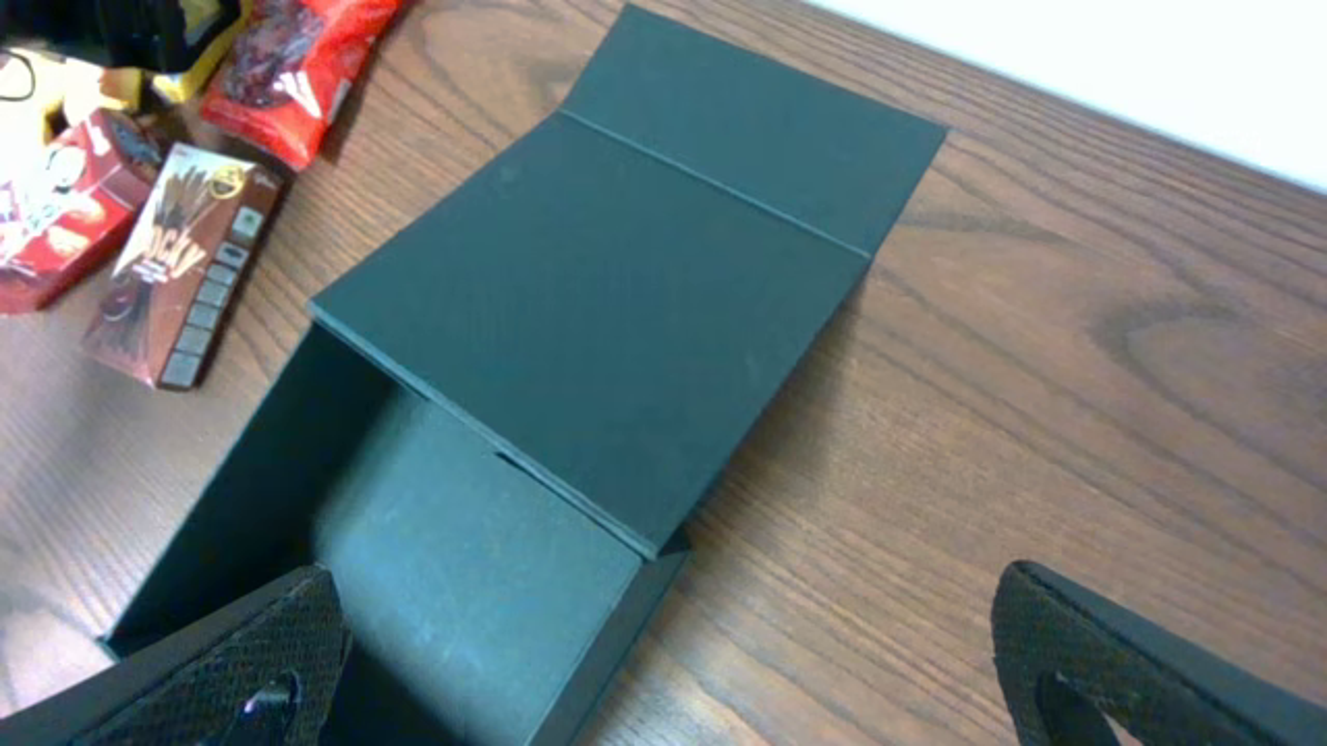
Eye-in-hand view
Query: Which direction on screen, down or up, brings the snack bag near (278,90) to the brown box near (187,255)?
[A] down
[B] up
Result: [A]
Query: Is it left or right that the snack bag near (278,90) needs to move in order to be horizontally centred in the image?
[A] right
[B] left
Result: [A]
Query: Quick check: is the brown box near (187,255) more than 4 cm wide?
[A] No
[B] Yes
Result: [B]
